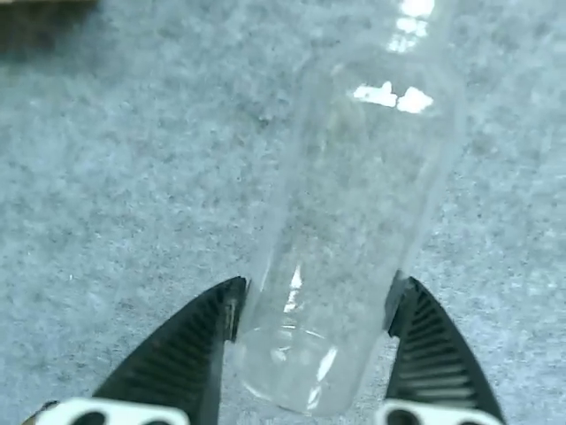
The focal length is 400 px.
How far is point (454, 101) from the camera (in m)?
0.138
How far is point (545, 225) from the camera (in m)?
0.157
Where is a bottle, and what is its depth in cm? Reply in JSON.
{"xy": [374, 146], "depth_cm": 13.7}
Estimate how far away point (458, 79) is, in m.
0.135
